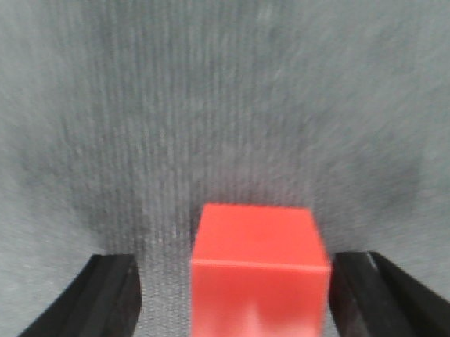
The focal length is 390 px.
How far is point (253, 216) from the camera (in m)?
0.112
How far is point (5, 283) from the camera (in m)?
0.134
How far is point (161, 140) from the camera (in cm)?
11.4
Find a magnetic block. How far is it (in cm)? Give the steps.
Location: (261, 263)
Edges: (192, 284), (327, 292)
Apparent size = sqrt((327 - 192)^2 + (292 - 284)^2) = 135 px
Real size ≈ 3.1 cm
Distance = focal length * real size / apparent size = 390 * 3.1 / 135 = 9.0 cm
